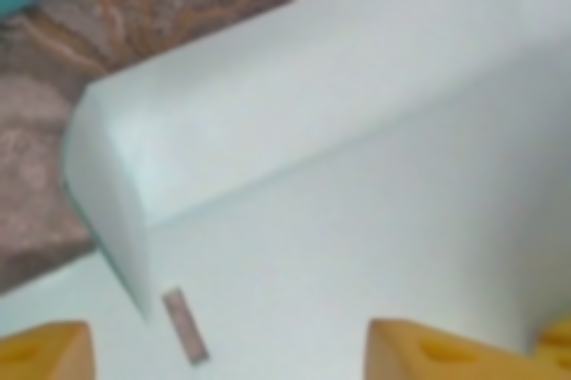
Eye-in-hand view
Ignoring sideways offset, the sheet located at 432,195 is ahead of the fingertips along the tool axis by 8.3 centimetres.
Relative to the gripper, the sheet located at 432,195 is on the right.
